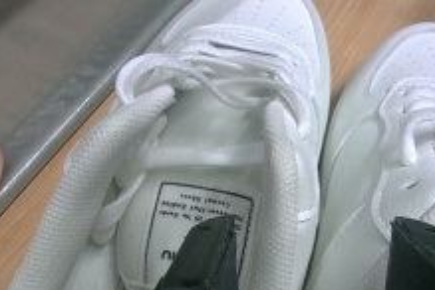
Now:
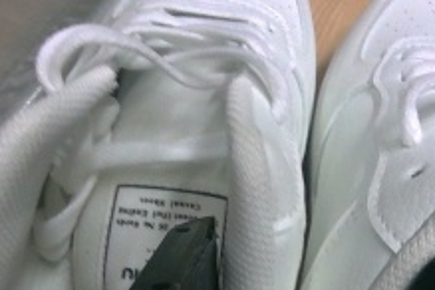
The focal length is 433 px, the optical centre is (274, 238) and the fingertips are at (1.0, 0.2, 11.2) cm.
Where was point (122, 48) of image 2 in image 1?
[180, 72]
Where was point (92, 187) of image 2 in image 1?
[141, 182]
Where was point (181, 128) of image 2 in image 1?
[218, 139]
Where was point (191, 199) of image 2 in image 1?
[222, 198]
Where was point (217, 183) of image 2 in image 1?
[244, 186]
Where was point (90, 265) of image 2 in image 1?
[134, 247]
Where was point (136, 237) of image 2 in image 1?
[175, 225]
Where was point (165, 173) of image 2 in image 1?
[202, 175]
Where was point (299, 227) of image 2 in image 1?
[314, 221]
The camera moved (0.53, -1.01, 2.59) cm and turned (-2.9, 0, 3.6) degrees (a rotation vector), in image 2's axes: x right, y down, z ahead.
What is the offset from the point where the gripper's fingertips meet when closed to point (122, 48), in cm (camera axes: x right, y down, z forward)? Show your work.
In image 1: (180, 72)
Lens distortion: small
With the camera's turn undone = (180, 72) rotated by (2.9, 0, -3.6) degrees = (167, 53)
Disparity in x = 167 - 122 = 45 px
Pixels from centre = 167 - 274 = -107 px
Depth = (focal length * move right - pixels from centre * move ahead) / disparity = (433 * 0.53 - (-107) * 2.59) / 45 = (229.49 - (-277.13)) / 45 = 506.62 / 45 = 11.3 cm
Right of the camera = (x - centre x) * depth / focal length = (122 - 274) * 11.3 / 433 = -4.0 cm
Down from the camera = (y - centre y) * depth / focal length = (48 - 238) * 11.3 / 433 = -5.0 cm
From the fingertips = (right, down, depth) - fingertips = (-4.0, -5.0, 11.3) - (1.0, 0.2, 11.2) = (-5.0, -5.2, 0.1) cm
Is that point where the fingertips would close? no
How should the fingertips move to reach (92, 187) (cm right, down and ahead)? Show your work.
In image 1: (141, 182)
Lens distortion: small
With the camera's turn undone = (141, 182) rotated by (2.9, 0, -3.6) degrees = (136, 168)
Disparity in x = 136 - 92 = 44 px
Pixels from centre = 136 - 274 = -138 px
Depth = (focal length * move right - pixels from centre * move ahead) / disparity = (433 * 0.53 - (-138) * 2.59) / 44 = (229.49 - (-357.42)) / 44 = 586.91 / 44 = 13.3 cm
Right of the camera = (x - centre x) * depth / focal length = (92 - 274) * 13.3 / 433 = -5.6 cm
Down from the camera = (y - centre y) * depth / focal length = (187 - 238) * 13.3 / 433 = -1.6 cm
From the fingertips = (right, down, depth) - fingertips = (-5.6, -1.6, 13.3) - (1.0, 0.2, 11.2) = (-6.6, -1.8, 2.1) cm
Is that point where the fingertips would close? no
